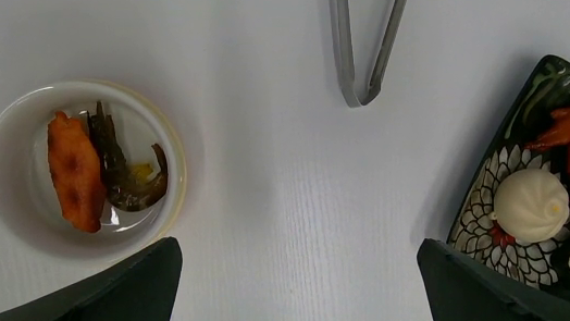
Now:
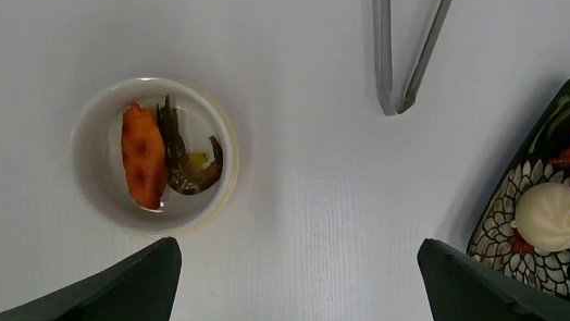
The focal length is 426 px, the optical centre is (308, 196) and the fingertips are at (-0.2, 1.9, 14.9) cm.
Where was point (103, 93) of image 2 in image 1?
[21, 101]
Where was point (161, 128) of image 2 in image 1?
[94, 140]
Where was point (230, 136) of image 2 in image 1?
[172, 144]
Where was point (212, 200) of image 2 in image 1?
[161, 215]
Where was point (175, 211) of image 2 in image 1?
[119, 232]
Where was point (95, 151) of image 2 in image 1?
[16, 171]
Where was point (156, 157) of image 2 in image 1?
[89, 173]
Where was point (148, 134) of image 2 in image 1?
[78, 147]
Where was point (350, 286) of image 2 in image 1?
[323, 294]
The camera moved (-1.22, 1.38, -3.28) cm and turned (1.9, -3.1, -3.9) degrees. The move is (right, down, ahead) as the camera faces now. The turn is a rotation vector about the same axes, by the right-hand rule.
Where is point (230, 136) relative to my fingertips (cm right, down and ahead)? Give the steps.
Same point in image 1: (172, 144)
Lens distortion: small
Corrected for the turn = (172, 144) rotated by (-1.9, 3.1, 3.9) degrees = (201, 151)
Parallax in x = 201 - 230 = -29 px
Pixels from centre = 201 - 308 = -107 px
Depth = (focal length × move right - pixels from centre × move ahead) / parallax = (426 × (-1.22) - (-107) × (-3.28)) / (-29) = (-519.72 - 350.96) / (-29) = -870.68 / (-29) = 30.0 cm
Right of the camera = (x - centre x) × depth / focal length = (230 - 308) × 30.0 / 426 = -5.5 cm
Down from the camera = (y - centre y) × depth / focal length = (136 - 196) × 30.0 / 426 = -4.2 cm
From the fingertips = (right, down, depth) - fingertips = (-5.5, -4.2, 30.0) - (-0.2, 1.9, 14.9) = (-5.3, -6.1, 15.1) cm
Between the fingers? no
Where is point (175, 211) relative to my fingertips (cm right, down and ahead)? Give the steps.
Same point in image 1: (119, 232)
Lens distortion: small
Corrected for the turn = (119, 232) rotated by (-1.9, 3.1, 3.9) degrees = (143, 233)
Parallax in x = 143 - 175 = -32 px
Pixels from centre = 143 - 308 = -165 px
Depth = (focal length × move right - pixels from centre × move ahead) / parallax = (426 × (-1.22) - (-165) × (-3.28)) / (-32) = (-519.72 - 541.2) / (-32) = -1060.92 / (-32) = 33.2 cm
Right of the camera = (x - centre x) × depth / focal length = (175 - 308) × 33.2 / 426 = -10.4 cm
Down from the camera = (y - centre y) × depth / focal length = (211 - 196) × 33.2 / 426 = 1.2 cm
From the fingertips = (right, down, depth) - fingertips = (-10.4, 1.2, 33.2) - (-0.2, 1.9, 14.9) = (-10.2, -0.7, 18.3) cm
Between the fingers? no
